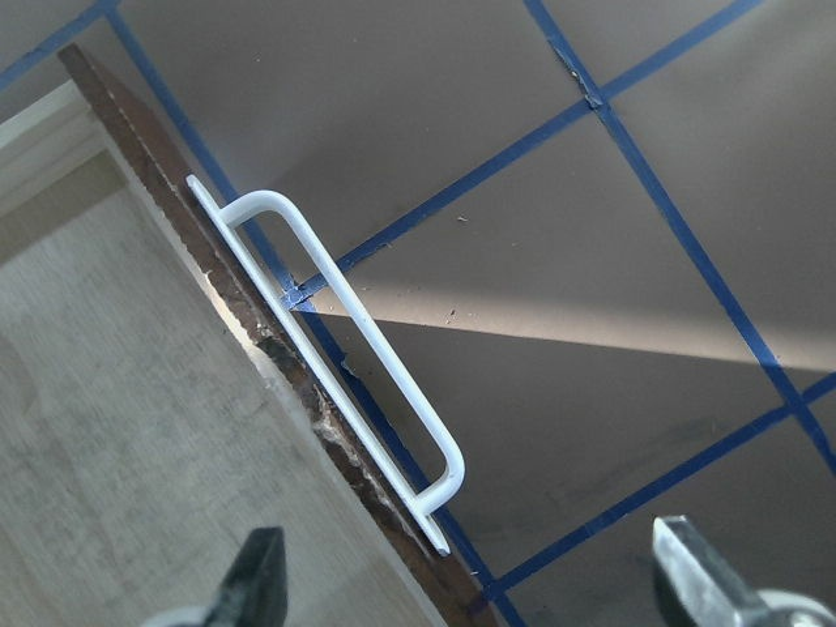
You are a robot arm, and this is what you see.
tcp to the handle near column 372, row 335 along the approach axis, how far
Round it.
0.11 meters
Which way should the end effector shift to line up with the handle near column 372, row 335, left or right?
left
